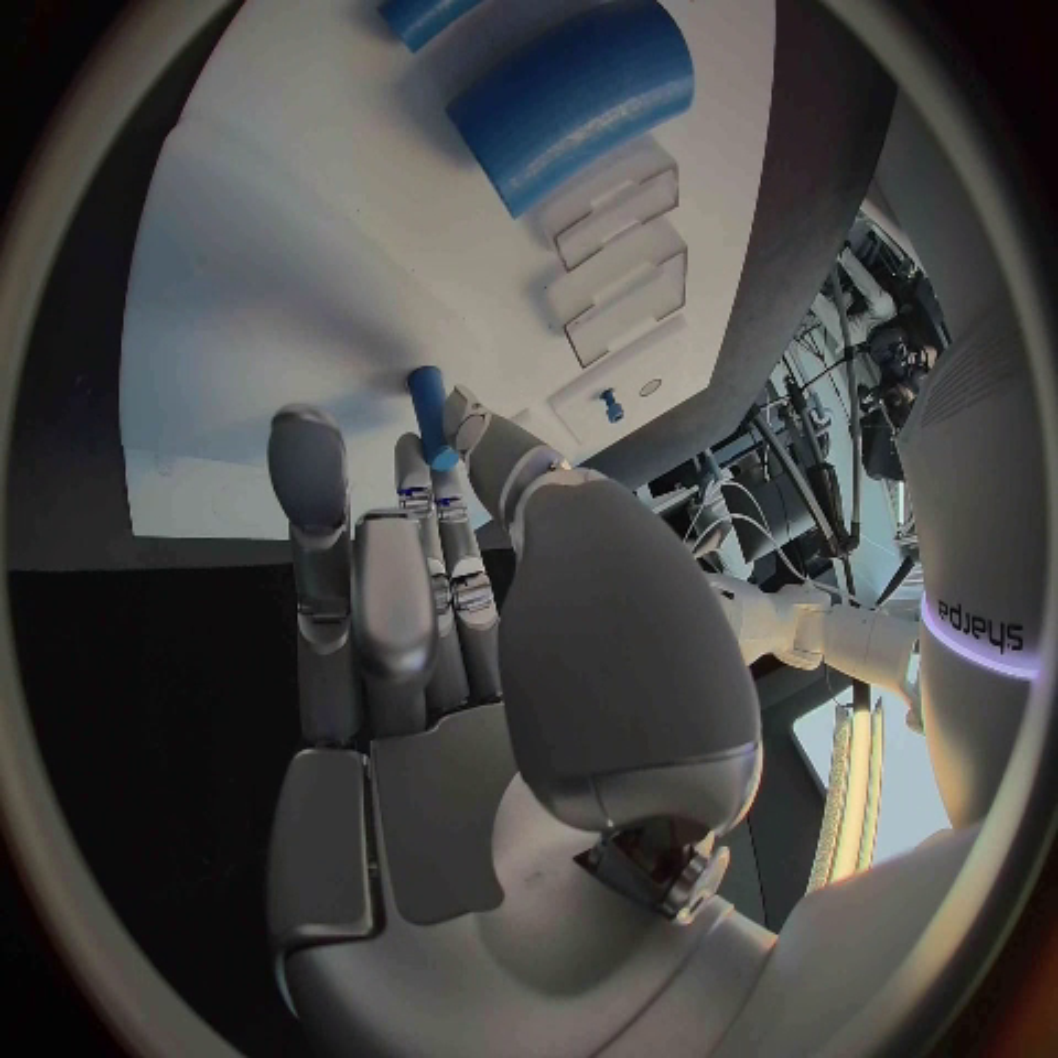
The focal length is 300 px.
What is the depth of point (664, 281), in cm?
11.6
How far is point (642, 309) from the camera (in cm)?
13.2
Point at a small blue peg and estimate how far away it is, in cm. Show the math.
Location: (428, 417)
Edges: (421, 367), (446, 469)
Span in pixels = √((446 - 421)² + (469 - 367)²) = 105 px
Real span ≈ 4.4 cm
Distance = focal length · real span / span in pixels = 300 · 4.4 / 105 = 12.6 cm
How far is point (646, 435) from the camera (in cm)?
38.2
